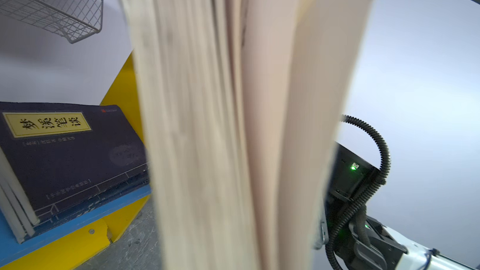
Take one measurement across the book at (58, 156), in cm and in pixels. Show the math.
True span ≈ 14.3 cm
Endpoints: (33, 102), (85, 212)
Span in pixels = sqrt((85 - 33)^2 + (212 - 102)^2) = 122 px
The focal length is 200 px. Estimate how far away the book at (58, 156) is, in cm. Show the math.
Distance from the camera = focal length * true span / span in pixels = 200 * 14.3 / 122 = 23.4 cm
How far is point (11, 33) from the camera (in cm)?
38.0
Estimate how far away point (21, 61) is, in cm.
41.7
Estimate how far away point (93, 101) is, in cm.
60.6
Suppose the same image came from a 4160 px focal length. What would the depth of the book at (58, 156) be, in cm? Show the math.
Distance from the camera = focal length * true span / span in pixels = 4160 * 14.3 / 122 = 487.6 cm
